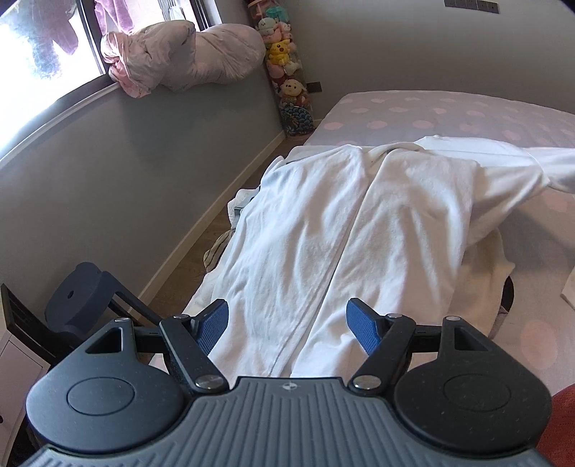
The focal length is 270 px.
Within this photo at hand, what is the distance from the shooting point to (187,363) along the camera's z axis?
0.069 metres

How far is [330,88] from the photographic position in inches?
71.71

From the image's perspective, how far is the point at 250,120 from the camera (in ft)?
5.459

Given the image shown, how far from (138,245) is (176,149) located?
0.492m

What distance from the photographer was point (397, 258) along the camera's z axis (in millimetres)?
240

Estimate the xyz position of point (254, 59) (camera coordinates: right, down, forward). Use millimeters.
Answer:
(-209, -1085, 1346)

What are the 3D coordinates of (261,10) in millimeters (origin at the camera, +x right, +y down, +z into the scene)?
(-189, -1574, 1344)

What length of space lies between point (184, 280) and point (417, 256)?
3.691 feet

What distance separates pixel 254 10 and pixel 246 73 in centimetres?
62.9

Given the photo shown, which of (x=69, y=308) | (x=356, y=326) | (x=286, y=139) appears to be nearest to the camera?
(x=356, y=326)

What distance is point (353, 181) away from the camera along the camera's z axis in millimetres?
283

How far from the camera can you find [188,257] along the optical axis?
1.285 metres

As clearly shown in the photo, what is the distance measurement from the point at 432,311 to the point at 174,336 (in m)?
0.227

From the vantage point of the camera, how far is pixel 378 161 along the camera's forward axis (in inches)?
11.80

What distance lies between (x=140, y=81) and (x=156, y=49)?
135 millimetres

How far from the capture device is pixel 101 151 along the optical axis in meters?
0.817

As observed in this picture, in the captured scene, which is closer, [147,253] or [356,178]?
[356,178]

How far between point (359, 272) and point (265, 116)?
1.835 metres

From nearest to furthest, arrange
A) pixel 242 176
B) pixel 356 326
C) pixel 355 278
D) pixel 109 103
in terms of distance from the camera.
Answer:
1. pixel 356 326
2. pixel 355 278
3. pixel 109 103
4. pixel 242 176

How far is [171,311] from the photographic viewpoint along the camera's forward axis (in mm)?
1047

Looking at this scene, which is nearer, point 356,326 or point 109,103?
point 356,326

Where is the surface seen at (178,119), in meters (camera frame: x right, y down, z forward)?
(-0.542, -0.582, 1.136)

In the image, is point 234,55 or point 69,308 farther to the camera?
point 234,55
